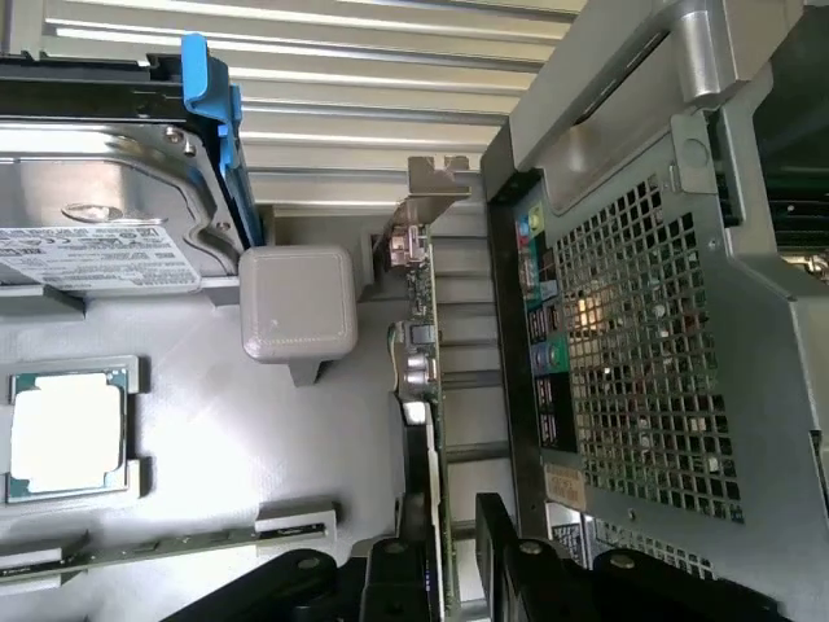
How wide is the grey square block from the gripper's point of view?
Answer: About 2.8 centimetres.
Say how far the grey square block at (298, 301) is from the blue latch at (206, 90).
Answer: About 5.3 centimetres.
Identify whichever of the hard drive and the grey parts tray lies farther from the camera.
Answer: The grey parts tray.
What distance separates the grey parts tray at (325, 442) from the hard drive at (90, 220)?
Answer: About 14.8 centimetres.
